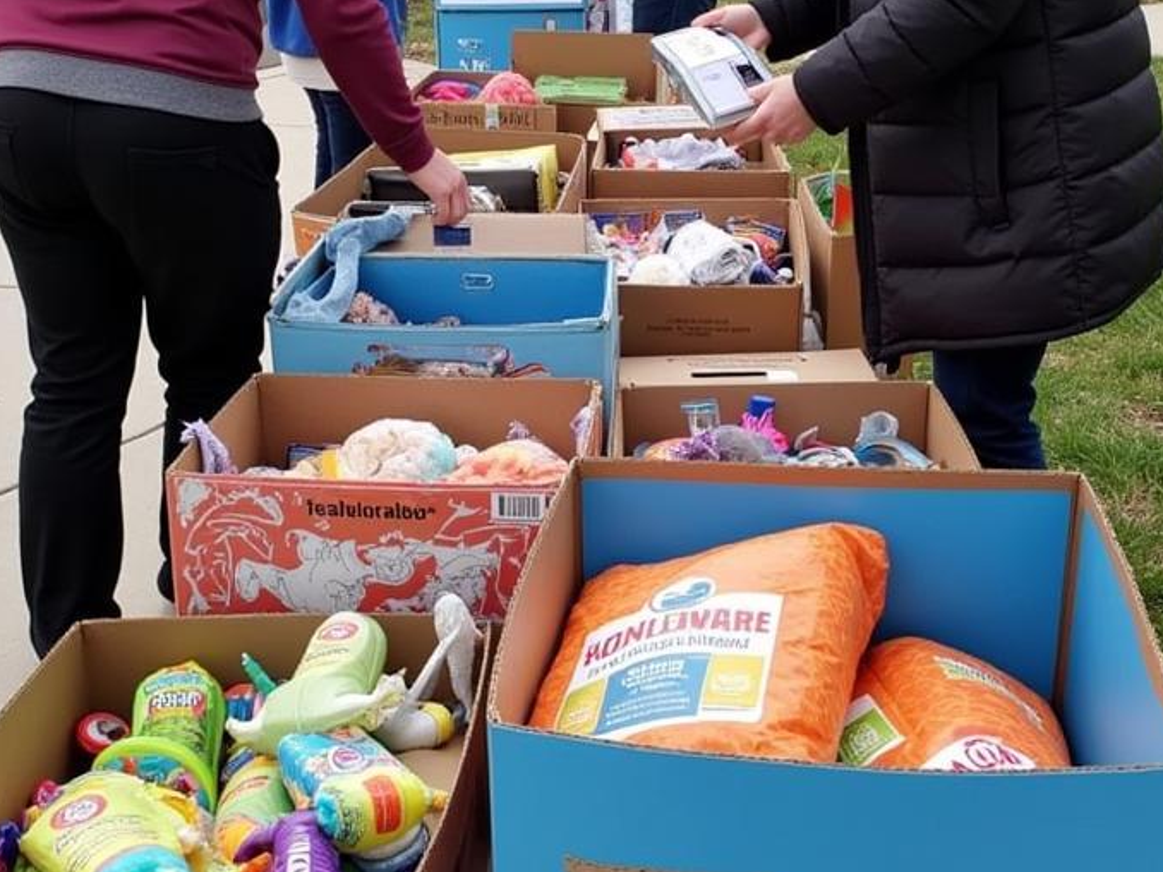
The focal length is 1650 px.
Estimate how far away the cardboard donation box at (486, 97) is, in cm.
436.3
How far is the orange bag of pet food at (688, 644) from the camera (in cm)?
182.6
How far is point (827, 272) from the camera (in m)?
3.338
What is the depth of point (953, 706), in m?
1.909
